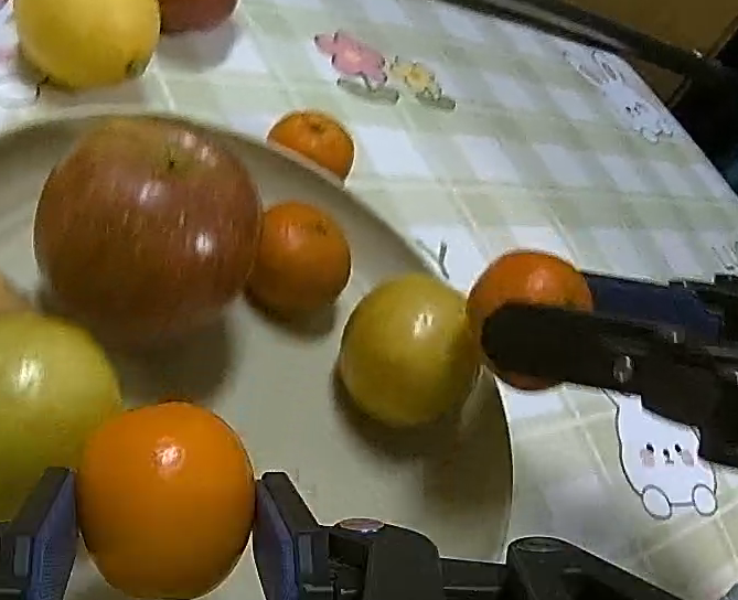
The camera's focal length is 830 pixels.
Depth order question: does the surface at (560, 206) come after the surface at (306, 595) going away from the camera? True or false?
True.
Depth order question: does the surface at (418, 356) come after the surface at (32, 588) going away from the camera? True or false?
True.
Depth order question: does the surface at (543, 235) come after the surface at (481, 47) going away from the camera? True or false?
False.
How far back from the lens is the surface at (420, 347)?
0.237 meters.
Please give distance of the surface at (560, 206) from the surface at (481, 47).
0.139 meters.
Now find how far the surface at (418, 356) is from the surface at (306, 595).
0.137 meters.
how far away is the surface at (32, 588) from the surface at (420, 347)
0.156 meters.
